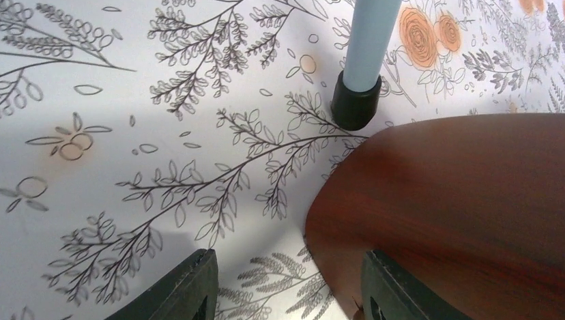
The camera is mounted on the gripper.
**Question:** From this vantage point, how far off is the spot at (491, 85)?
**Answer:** 23.4 centimetres

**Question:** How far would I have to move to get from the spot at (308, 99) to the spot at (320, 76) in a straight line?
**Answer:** 1.4 centimetres

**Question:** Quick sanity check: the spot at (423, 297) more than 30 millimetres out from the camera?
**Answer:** yes

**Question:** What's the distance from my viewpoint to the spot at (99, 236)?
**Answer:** 8.5 centimetres

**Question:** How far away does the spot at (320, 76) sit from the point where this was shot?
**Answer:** 13.7 centimetres

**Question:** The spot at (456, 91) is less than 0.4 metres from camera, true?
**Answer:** yes

